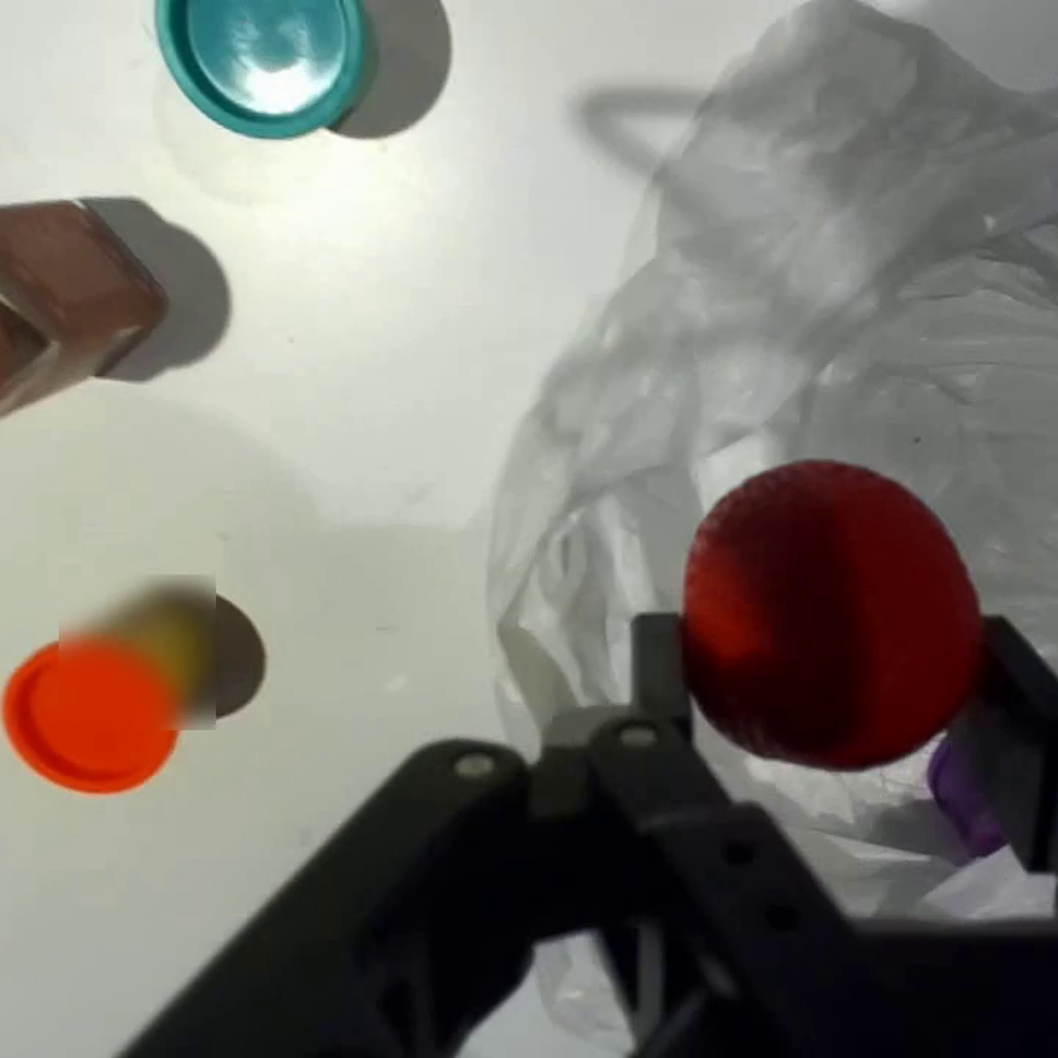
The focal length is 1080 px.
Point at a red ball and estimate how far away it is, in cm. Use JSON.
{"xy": [829, 597], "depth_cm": 14.4}
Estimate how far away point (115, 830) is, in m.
0.404
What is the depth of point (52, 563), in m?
0.367
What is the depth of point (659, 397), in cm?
27.4
